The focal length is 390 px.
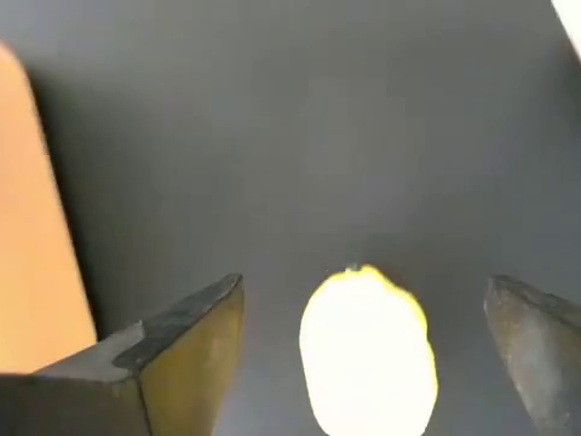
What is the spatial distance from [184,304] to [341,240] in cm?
10.1

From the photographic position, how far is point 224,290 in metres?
0.094

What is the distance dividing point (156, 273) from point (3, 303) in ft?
0.197

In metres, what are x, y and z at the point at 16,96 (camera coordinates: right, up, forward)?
(-0.114, 0.051, 0.176)

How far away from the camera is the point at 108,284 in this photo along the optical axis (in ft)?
0.624

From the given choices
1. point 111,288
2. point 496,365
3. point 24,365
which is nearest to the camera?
point 24,365

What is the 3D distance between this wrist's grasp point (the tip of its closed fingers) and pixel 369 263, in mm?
66

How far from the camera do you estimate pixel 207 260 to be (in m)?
0.184

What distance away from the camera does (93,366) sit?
6.2 centimetres

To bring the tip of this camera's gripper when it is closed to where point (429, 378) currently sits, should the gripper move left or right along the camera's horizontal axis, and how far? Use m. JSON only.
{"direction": "right", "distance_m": 0.022}

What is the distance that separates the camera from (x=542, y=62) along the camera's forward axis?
0.541 feet

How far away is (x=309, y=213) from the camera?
7.01 inches

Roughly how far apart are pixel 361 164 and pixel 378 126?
1.9cm

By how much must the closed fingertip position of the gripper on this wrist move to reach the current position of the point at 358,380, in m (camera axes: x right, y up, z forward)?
(-0.001, -0.029, 0.009)

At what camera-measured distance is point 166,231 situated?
0.188 metres

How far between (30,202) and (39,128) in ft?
0.131

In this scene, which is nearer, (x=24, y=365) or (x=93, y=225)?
(x=24, y=365)

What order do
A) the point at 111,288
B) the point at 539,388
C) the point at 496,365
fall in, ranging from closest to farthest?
the point at 539,388, the point at 496,365, the point at 111,288

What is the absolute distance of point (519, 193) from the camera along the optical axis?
16.4 cm

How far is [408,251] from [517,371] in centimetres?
8.8

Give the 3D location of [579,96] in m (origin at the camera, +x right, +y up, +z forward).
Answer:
(0.129, 0.055, 0.161)

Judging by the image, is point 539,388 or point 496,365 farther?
point 496,365

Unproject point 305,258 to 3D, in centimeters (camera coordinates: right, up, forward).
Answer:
(0.7, -1.8, 17.7)

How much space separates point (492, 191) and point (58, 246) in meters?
0.188

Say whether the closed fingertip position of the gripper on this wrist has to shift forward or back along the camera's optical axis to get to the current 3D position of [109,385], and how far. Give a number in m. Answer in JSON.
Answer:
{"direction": "back", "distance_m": 0.053}

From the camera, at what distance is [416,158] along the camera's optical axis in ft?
0.564

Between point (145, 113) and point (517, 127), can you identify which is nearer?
point (517, 127)
